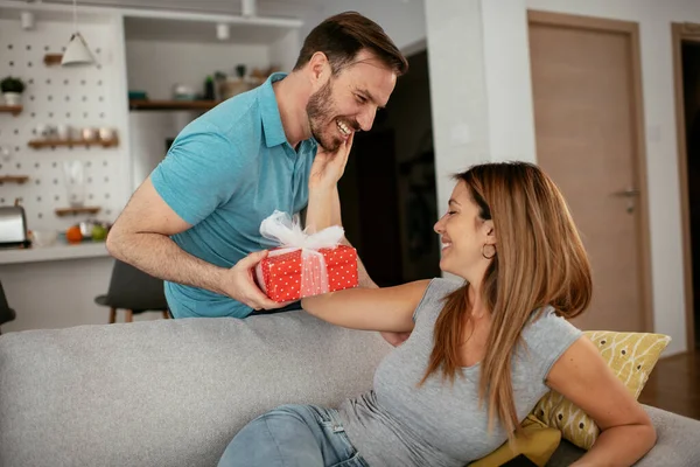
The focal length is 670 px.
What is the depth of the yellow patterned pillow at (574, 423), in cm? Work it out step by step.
Opposite edges: (654, 332), (579, 448)
Physical size: about 31.8 cm
Size in pixels = sqrt((654 - 579)^2 + (448 - 332)^2) = 138 px
Depth = focal length * physical size / size in pixels = 670 * 31.8 / 138 = 154.4 cm
